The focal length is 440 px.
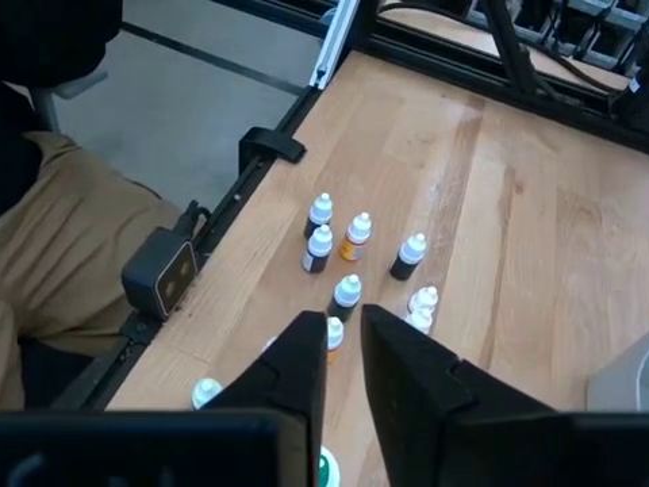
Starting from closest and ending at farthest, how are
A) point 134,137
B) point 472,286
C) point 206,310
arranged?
point 206,310 → point 472,286 → point 134,137

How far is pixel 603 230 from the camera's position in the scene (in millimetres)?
452

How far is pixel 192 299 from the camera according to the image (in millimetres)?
322

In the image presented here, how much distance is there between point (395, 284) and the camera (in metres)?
0.365

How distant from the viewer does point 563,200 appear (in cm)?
46.9

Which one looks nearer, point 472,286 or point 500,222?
point 472,286

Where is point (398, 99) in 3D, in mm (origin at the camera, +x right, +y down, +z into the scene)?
(87, -171, 528)

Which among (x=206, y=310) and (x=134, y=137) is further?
(x=134, y=137)

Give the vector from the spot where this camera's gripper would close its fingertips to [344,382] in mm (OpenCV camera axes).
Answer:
(9, 77, 196)

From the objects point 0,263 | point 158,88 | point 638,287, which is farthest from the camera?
point 158,88

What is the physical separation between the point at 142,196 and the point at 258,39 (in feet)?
5.490

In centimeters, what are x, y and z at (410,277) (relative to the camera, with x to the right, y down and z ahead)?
(7.1, 2.9, 37.2)

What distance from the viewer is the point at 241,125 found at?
1.683 m

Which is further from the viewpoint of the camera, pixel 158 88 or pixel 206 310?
pixel 158 88

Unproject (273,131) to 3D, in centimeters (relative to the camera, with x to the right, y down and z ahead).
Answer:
(-5.2, -11.2, 44.1)

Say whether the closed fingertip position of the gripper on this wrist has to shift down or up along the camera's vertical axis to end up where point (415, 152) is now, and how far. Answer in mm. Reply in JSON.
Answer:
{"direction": "up", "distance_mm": 117}

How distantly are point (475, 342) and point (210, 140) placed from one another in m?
1.441

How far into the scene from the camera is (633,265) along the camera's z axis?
0.430 meters

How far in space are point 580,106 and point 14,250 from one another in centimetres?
72.5

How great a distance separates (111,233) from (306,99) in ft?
1.091

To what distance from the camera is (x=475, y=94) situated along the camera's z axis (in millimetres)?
564

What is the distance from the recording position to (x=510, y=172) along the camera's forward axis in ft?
1.583

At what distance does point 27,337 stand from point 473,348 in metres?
0.573

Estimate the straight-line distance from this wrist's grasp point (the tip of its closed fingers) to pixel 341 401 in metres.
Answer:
0.207

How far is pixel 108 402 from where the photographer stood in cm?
26.9

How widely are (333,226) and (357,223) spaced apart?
0.051 m

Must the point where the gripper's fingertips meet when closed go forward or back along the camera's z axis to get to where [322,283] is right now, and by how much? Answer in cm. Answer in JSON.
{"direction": "forward", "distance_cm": 24.3}
